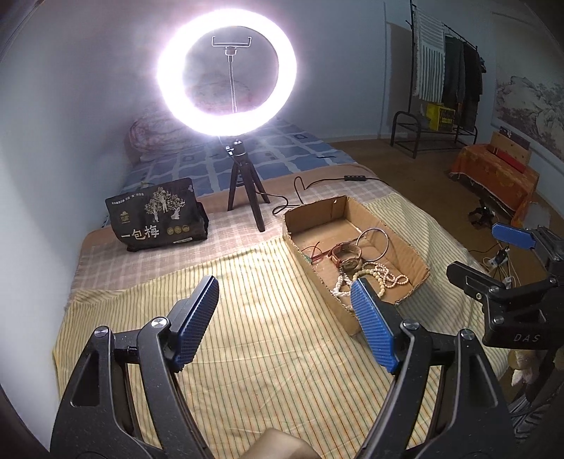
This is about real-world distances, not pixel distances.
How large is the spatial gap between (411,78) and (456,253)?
1.787 metres

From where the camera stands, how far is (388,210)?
517 millimetres

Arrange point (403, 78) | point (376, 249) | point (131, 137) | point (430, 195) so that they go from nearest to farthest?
point (376, 249) → point (131, 137) → point (430, 195) → point (403, 78)

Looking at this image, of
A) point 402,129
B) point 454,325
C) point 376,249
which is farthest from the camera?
point 402,129

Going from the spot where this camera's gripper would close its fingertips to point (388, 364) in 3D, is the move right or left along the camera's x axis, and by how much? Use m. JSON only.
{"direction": "right", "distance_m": 0.040}

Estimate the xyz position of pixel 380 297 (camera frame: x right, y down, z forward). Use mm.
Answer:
(168, 126, 329)

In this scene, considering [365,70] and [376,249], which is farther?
[365,70]

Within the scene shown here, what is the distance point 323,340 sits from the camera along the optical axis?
289mm

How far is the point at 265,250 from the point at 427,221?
410 mm

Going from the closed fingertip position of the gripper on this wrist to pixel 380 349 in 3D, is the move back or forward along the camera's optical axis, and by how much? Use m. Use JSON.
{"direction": "back", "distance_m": 0.059}

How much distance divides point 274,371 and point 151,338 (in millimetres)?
258

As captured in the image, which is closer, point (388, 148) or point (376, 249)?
point (376, 249)

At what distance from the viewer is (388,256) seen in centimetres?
39.2

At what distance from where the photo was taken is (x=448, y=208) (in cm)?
107.3

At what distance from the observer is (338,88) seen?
1635 mm

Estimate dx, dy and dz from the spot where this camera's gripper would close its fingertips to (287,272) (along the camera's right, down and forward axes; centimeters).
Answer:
(1.0, 5.6, 26.7)

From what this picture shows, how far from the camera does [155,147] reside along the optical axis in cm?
97.1

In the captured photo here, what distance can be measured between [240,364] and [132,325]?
219 millimetres

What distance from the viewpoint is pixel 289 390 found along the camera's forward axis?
232 mm

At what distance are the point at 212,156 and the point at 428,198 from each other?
1281 mm

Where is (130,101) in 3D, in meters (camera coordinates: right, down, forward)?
(-0.943, -0.752, 0.942)

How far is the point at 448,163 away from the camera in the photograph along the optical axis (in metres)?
1.600

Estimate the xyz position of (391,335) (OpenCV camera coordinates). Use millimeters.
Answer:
(42, 43, 67)

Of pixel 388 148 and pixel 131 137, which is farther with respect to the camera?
pixel 388 148

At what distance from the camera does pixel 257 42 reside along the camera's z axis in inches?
11.69

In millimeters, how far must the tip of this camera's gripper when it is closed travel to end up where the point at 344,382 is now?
229

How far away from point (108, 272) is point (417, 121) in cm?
216.6
